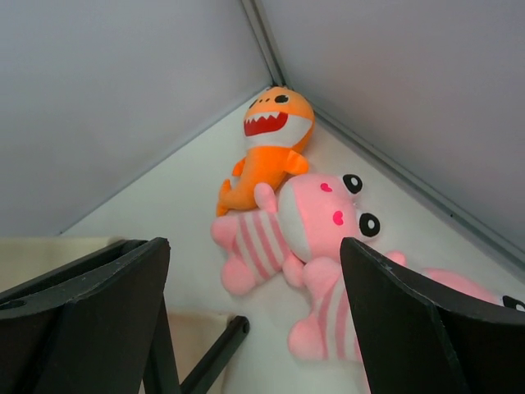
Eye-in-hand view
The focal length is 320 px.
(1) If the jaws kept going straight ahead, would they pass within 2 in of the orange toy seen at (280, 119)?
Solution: nope
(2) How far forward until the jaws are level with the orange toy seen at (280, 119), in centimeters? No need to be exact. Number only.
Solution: 30
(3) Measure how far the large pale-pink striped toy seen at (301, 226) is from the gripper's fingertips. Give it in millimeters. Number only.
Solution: 221
